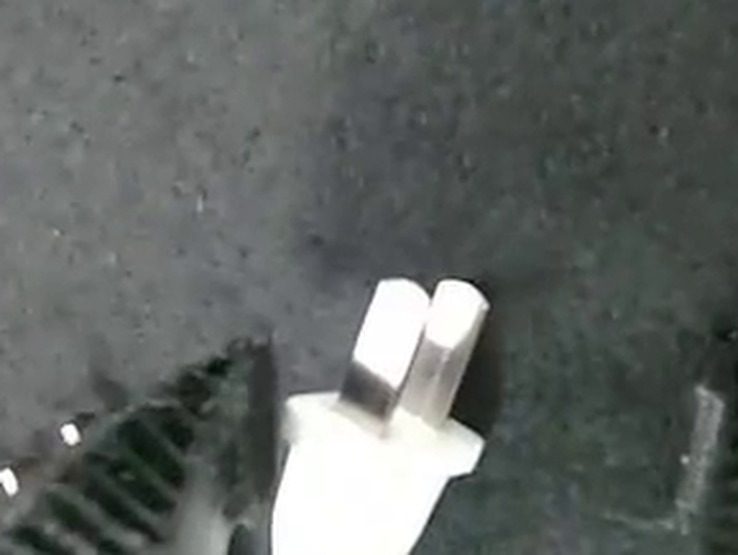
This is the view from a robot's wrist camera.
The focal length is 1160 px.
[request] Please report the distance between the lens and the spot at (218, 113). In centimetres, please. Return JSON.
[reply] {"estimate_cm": 13.3}
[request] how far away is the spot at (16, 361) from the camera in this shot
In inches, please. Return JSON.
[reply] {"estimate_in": 6.1}
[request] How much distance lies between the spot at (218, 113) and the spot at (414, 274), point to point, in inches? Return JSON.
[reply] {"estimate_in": 1.2}
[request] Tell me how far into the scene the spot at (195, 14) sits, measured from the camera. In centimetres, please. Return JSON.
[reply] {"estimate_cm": 13.1}
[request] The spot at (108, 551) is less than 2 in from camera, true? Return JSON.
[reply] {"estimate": false}
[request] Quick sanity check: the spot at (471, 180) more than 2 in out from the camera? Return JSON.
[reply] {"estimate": true}
